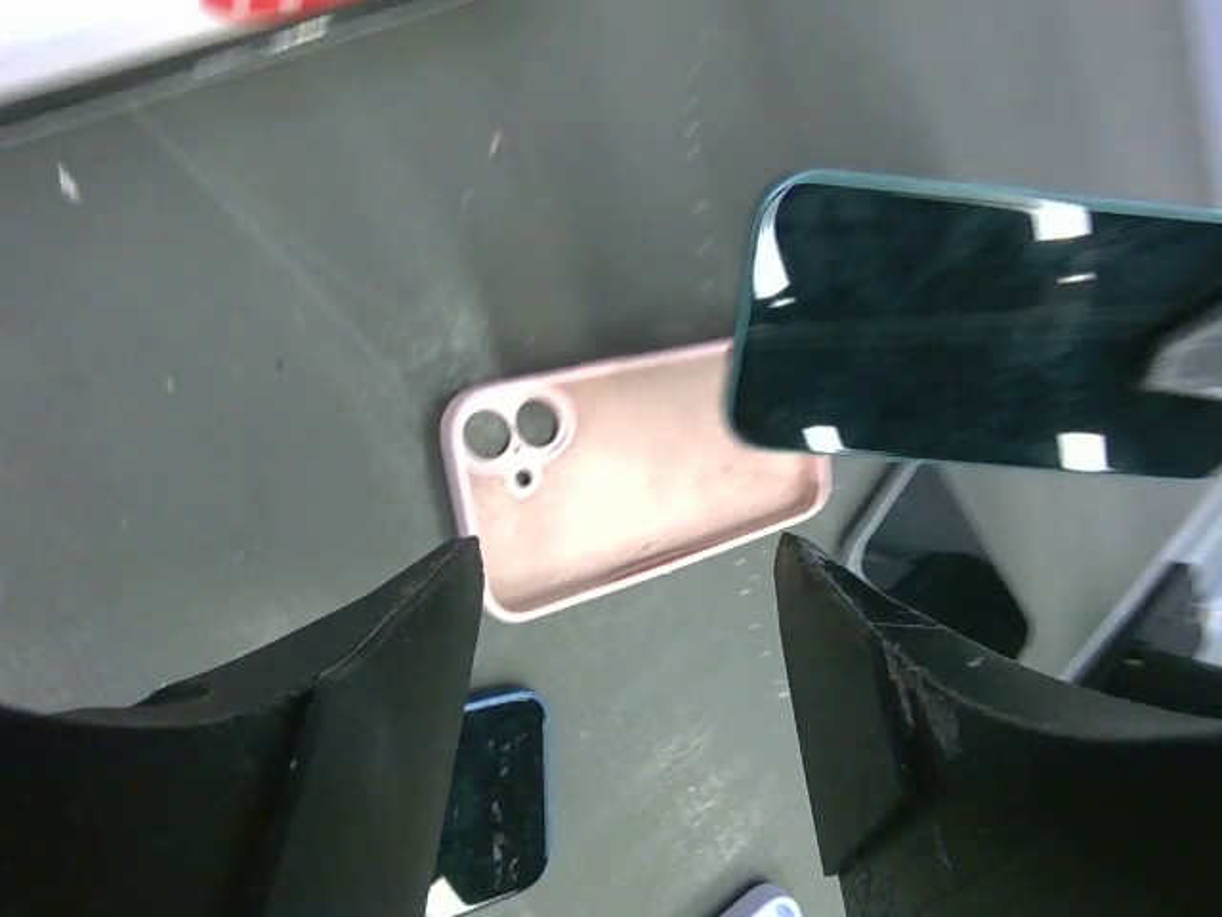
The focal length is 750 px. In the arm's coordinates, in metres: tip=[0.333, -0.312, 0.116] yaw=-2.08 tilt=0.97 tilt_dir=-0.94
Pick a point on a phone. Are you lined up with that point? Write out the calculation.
Phone: pixel (984, 325)
Spot straight below the gripper: (467, 515)
Error right in the image ≈ 0.094 m
Error up in the image ≈ 0.051 m
Image right, in the arm's axes = (cos(yaw), sin(yaw)) = (cos(-2.08), sin(-2.08)) = (-0.487, -0.873)
Image up, in the arm's axes = (-sin(yaw), cos(yaw)) = (0.873, -0.487)
Move = error right * image right + error up * image up = 0.094 * (-0.487, -0.873) + 0.051 * (0.873, -0.487) = (-0.001, -0.107) m
Target = tip + move = (0.333, -0.312) + (-0.001, -0.107) = (0.332, -0.419) m
Length of the move = sqrt((-0.001)^2 + (-0.107)^2) = 0.107 m
Lined up (within 0.02 m)? 0.107 >= 0.02, so no
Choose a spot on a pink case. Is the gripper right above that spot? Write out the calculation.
Pink case: pixel (631, 478)
Spot straight below the gripper: (467, 515)
Error right in the image ≈ 0.062 m
Error up in the image ≈ 0.010 m
Image right, in the arm's axes = (cos(yaw), sin(yaw)) = (cos(-2.08), sin(-2.08)) = (-0.487, -0.873)
Image up, in the arm's axes = (-sin(yaw), cos(yaw)) = (0.873, -0.487)
Move = error right * image right + error up * image up = 0.062 * (-0.487, -0.873) + 0.010 * (0.873, -0.487) = (-0.021, -0.059) m
Target = tip + move = (0.333, -0.312) + (-0.021, -0.059) = (0.312, -0.371) m
Length of the move = sqrt((-0.021)^2 + (-0.059)^2) = 0.063 m
Lined up (within 0.02 m)? 0.063 >= 0.02, so no
